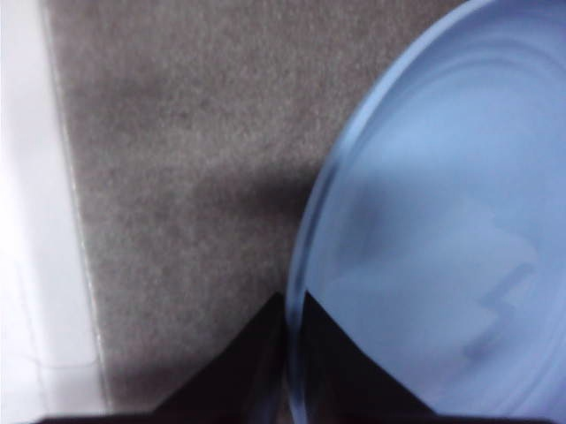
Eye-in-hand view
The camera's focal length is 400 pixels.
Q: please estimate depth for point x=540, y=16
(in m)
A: 0.14 meters
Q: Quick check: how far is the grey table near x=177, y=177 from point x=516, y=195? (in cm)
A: 14 centimeters
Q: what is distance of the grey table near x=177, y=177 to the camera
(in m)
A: 0.14 meters
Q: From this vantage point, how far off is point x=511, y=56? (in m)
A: 0.15 meters
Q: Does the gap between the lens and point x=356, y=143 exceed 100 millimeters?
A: yes
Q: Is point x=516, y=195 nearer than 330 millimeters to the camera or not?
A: yes
